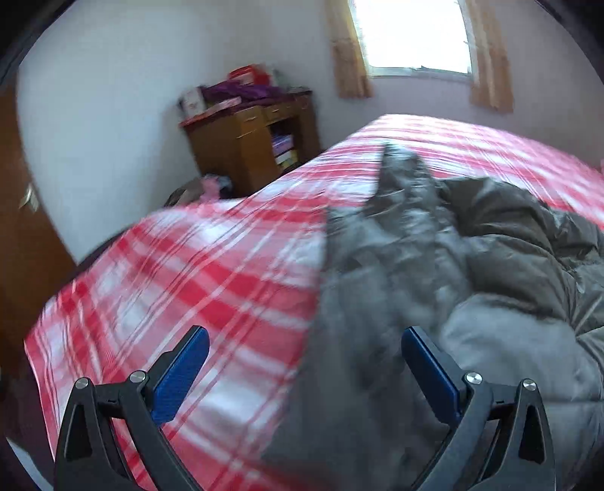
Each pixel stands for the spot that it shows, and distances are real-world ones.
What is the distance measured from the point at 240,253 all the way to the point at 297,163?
6.615 ft

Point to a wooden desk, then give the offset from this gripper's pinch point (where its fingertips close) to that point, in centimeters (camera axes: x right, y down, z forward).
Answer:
(248, 143), offset (-36.7, -81.5, 125.7)

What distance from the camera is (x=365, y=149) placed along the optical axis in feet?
1.667

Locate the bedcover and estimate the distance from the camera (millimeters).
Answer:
(189, 283), 219 millimeters

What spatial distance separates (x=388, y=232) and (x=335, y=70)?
85.99 inches

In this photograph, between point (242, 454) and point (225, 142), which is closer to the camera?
point (242, 454)

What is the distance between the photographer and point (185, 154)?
1531mm

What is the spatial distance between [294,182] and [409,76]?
197.7 cm

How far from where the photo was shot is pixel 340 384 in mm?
114

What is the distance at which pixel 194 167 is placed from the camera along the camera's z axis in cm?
164.1

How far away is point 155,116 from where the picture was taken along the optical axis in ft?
3.887

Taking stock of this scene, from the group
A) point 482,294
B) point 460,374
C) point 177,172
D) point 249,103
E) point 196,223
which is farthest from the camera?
point 177,172

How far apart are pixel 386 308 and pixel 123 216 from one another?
1701mm

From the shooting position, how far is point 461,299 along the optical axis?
14.1cm

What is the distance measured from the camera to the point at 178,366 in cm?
7.3

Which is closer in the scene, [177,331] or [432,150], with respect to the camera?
[177,331]

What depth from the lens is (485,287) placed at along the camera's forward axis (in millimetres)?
139

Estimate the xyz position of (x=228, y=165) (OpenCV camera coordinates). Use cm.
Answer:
(-53.9, -67.0, 150.1)

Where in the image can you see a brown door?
(22, 233)

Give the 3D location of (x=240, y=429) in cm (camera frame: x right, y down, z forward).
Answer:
(-4.2, 11.1, 11.9)
